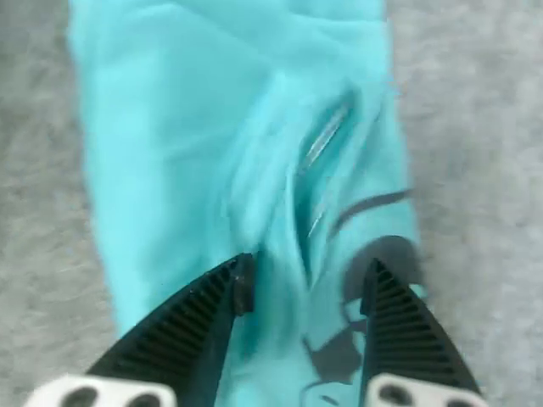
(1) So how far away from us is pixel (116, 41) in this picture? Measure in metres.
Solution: 0.125 m
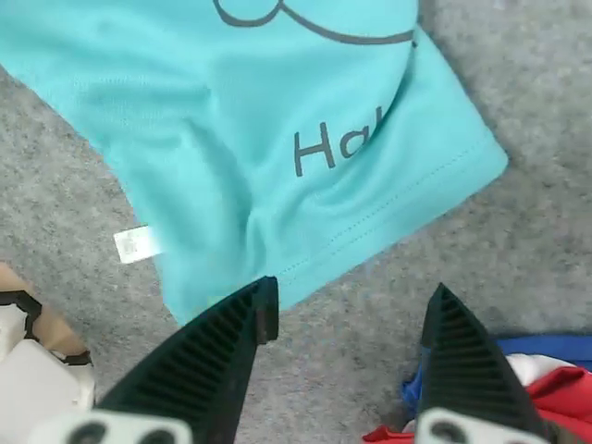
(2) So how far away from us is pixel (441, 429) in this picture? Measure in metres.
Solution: 0.074 m
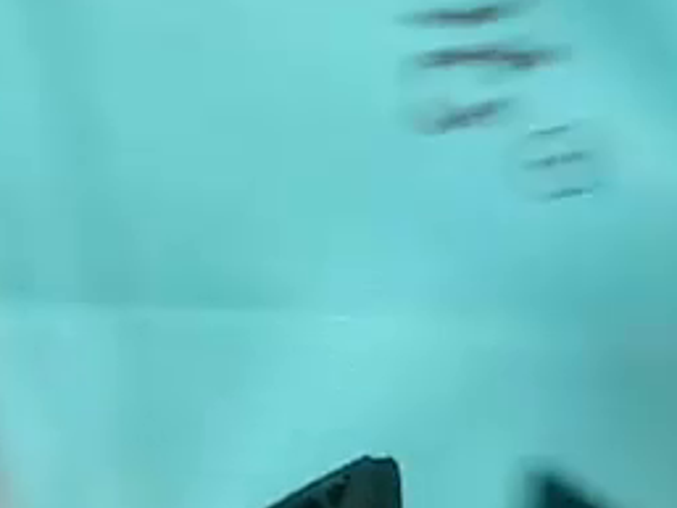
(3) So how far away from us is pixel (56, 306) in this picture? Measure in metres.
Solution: 0.188 m
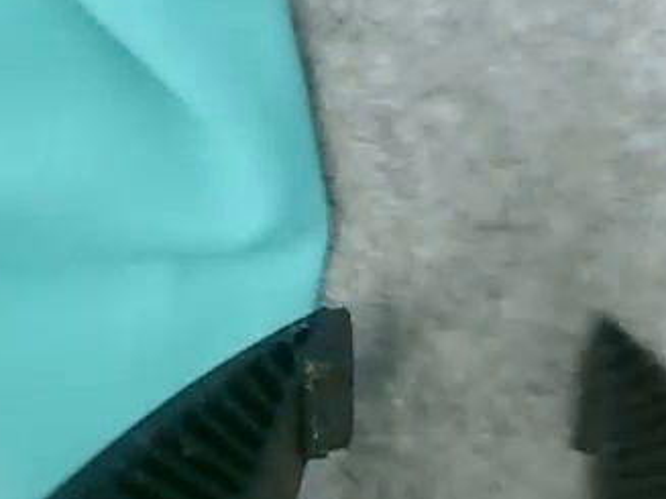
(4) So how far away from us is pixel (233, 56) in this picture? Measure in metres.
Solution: 0.138 m
